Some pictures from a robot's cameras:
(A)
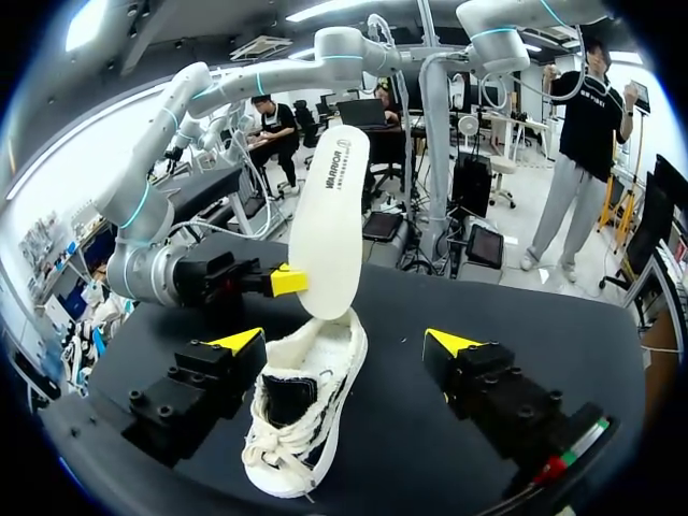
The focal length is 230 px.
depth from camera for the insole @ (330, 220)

It's 24.2 cm away.

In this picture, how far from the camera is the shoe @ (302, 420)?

Estimated at 15.1 cm.

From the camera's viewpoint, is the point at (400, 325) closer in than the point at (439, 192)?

Yep.

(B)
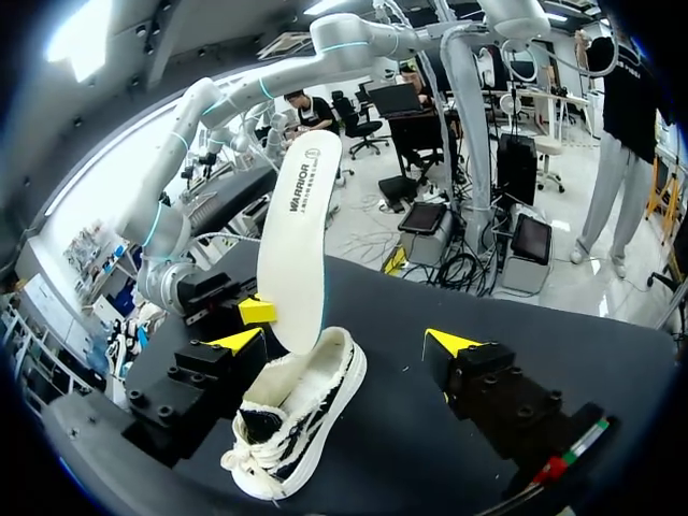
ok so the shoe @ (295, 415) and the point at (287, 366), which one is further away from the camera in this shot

That would be the point at (287, 366).

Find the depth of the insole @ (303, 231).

It's 21.5 cm away.

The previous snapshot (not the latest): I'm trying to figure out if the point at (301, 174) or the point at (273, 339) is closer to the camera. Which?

The point at (273, 339) is closest.

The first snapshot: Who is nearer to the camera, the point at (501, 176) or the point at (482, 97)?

That's the point at (482, 97).

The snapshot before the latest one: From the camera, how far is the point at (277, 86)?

About 45.9 cm.

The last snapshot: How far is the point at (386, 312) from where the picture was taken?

Its depth is about 32.4 cm.

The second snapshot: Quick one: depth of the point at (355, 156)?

Close to 344.3 cm.

